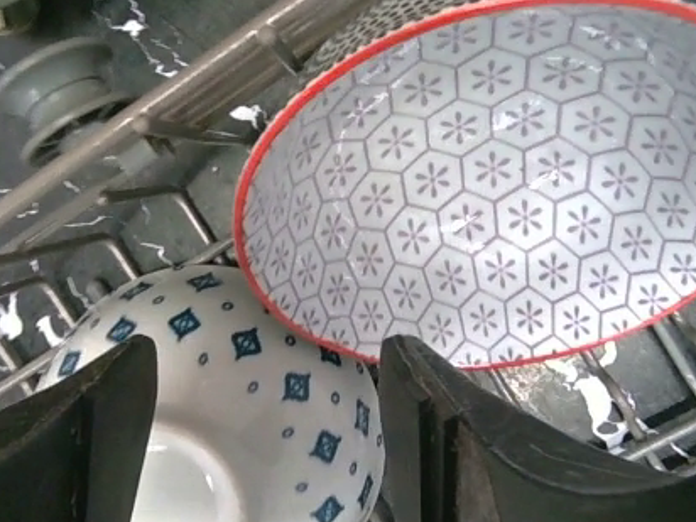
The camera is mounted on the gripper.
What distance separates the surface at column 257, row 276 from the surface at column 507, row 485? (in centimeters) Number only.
10.1
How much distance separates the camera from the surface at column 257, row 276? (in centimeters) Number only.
15.9
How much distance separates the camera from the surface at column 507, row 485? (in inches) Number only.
2.6
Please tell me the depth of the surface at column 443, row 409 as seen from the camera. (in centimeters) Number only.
9.8
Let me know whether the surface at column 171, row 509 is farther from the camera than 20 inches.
No
